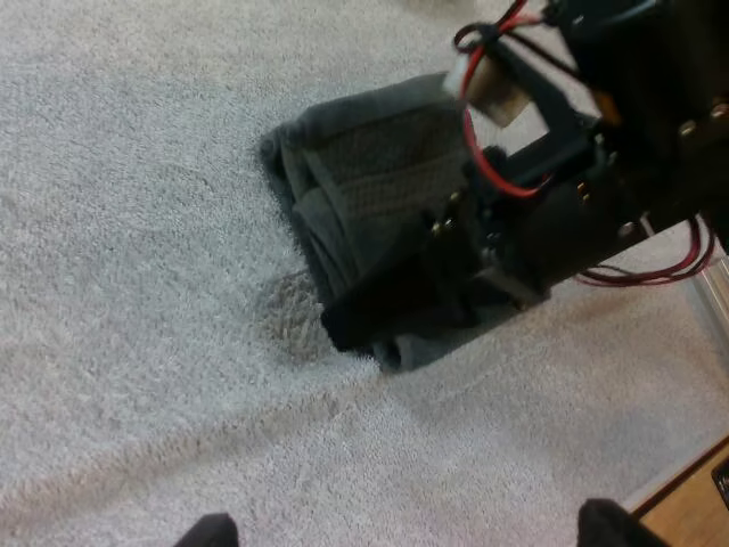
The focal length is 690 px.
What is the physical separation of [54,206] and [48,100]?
50mm

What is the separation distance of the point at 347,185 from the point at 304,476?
0.488 feet

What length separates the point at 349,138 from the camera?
372 mm

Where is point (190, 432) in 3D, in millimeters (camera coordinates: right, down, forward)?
(-77, 60, 284)

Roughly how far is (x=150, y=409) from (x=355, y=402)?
0.098 meters

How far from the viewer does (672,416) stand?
0.476 meters

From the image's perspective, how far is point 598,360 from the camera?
1.483ft

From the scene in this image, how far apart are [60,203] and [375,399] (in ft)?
0.545

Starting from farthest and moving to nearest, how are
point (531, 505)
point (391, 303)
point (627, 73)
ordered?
point (531, 505), point (391, 303), point (627, 73)

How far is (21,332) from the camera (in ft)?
0.856

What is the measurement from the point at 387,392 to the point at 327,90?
17.7 cm

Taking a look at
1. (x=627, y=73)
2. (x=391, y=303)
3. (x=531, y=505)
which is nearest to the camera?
(x=627, y=73)

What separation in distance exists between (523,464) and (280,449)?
14.6 centimetres

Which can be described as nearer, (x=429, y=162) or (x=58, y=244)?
(x=58, y=244)

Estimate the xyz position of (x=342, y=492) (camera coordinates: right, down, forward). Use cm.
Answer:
(-1.7, 9.3, 31.2)

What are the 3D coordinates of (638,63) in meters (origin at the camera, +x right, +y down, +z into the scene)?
(0.070, -0.060, 0.190)

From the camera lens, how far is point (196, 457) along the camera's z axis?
0.281 meters

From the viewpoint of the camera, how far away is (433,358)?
35.8 centimetres

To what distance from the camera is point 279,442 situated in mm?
304

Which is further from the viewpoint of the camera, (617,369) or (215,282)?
(617,369)

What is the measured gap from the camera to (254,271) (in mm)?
327

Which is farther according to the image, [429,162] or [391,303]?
[429,162]

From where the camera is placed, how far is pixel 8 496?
23.9 cm
